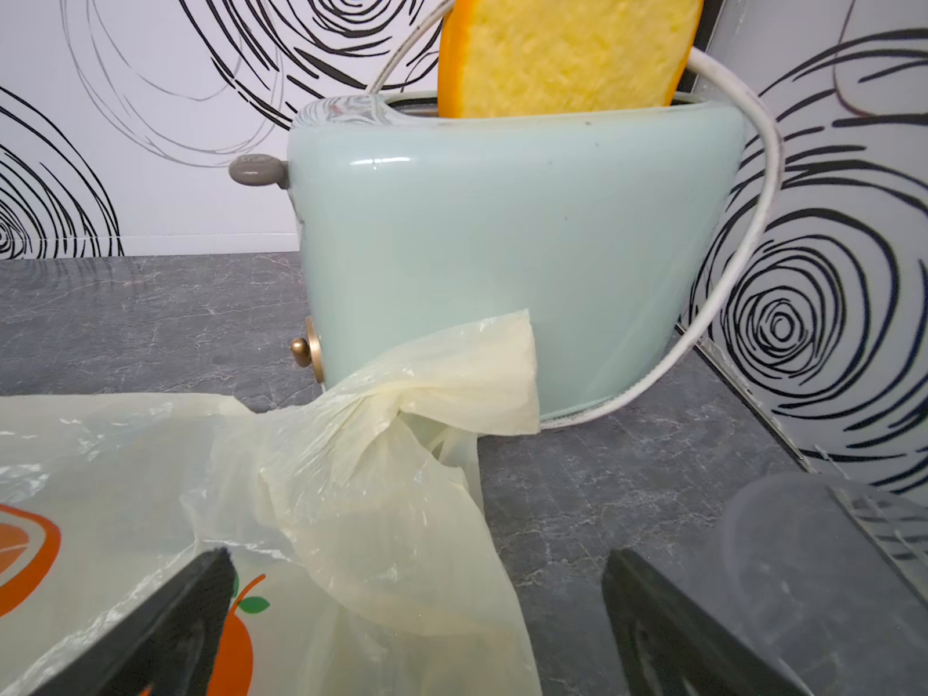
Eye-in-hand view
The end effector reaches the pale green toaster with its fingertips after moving sixteen millimetres to the right, sixty-one millimetres up and ninety-four millimetres forward.
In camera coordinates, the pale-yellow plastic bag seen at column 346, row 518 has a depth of one hundred forty-two millimetres.
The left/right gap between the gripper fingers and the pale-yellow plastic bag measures twenty-seven millimetres to the left.
